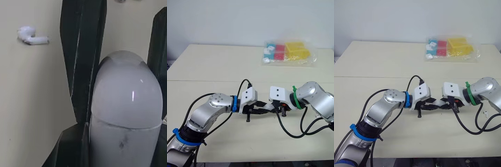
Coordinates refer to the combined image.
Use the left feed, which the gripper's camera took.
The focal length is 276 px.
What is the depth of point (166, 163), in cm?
6.9
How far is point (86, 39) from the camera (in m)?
0.089
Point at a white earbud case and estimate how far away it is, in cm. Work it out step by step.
Pixel: (124, 128)
Opposite edges: (90, 123), (160, 128)
Size in the image = √((160 - 90)² + (128 - 123)²) = 70 px
Physical size ≈ 1.9 cm
Depth = focal length · physical size / size in the image = 276 · 1.9 / 70 = 7.5 cm
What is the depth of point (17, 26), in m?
0.271
